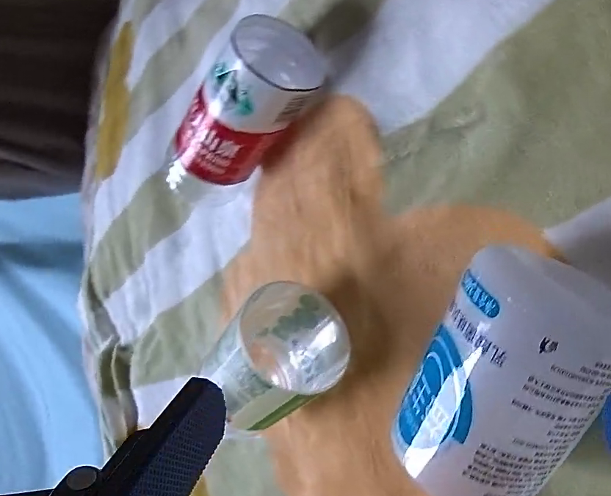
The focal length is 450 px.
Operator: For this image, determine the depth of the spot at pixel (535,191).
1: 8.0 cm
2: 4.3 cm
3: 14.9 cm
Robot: 3
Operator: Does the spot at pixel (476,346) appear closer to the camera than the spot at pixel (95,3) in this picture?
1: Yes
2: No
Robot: 1
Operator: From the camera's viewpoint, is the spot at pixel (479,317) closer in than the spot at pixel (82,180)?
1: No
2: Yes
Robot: 2
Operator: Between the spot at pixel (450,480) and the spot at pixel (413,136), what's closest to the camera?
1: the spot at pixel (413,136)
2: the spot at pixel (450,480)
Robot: 2
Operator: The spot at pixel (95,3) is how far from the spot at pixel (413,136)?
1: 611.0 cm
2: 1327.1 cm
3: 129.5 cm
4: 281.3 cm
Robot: 3
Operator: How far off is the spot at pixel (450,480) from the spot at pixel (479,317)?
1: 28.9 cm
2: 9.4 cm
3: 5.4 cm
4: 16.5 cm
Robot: 3
